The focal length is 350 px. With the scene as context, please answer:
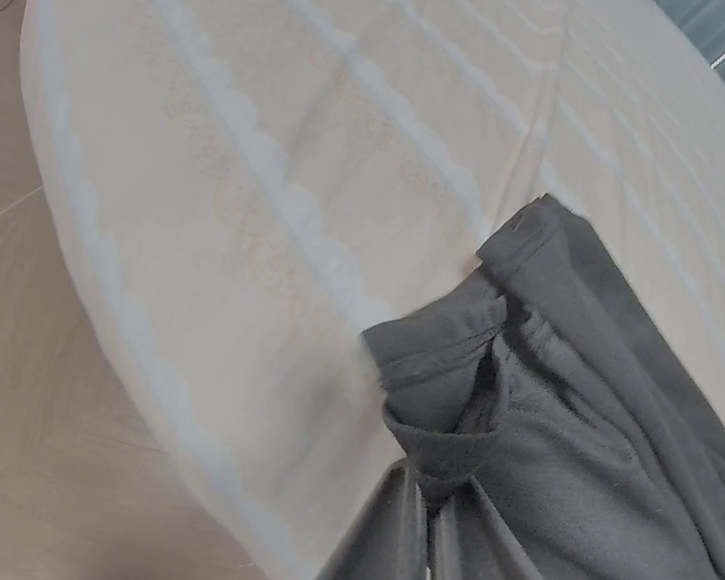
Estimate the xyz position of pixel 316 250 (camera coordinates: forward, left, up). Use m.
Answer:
(0.136, 0.018, 0.015)

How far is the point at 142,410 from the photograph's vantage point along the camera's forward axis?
4.81 inches

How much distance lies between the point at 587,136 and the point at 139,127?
0.28m

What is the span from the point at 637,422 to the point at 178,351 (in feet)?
0.70

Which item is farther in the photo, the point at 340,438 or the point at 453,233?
the point at 453,233

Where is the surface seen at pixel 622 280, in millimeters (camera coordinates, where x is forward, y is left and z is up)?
(162, -142, 5)

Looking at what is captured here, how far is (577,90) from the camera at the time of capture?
241 mm

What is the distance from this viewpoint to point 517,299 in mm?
139

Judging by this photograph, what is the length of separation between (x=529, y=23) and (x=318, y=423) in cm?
38.4

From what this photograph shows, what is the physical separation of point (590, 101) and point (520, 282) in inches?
9.00

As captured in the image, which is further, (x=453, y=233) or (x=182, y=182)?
(x=453, y=233)

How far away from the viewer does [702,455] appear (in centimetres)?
14.4

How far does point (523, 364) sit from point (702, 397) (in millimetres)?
148

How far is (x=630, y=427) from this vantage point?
0.458 ft

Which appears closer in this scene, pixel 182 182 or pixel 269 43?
pixel 182 182

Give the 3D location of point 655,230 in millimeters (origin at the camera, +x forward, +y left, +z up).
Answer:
(206, -217, 45)

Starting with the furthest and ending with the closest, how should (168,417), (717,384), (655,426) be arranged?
(717,384)
(655,426)
(168,417)

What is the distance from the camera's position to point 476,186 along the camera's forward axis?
167mm

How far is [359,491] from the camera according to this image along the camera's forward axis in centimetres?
11.3

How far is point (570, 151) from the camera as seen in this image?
0.20 meters

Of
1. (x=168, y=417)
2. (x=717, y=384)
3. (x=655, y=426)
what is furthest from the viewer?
(x=717, y=384)

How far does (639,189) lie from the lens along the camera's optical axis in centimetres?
21.7

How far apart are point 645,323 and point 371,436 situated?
6.42 inches
